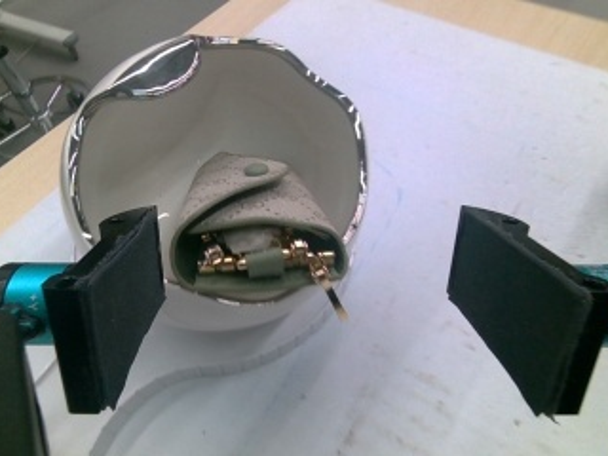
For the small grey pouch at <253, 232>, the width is 5.8 centimeters.
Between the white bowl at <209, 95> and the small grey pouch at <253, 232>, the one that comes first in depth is the small grey pouch.
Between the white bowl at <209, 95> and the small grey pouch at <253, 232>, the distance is 10.3 centimeters.
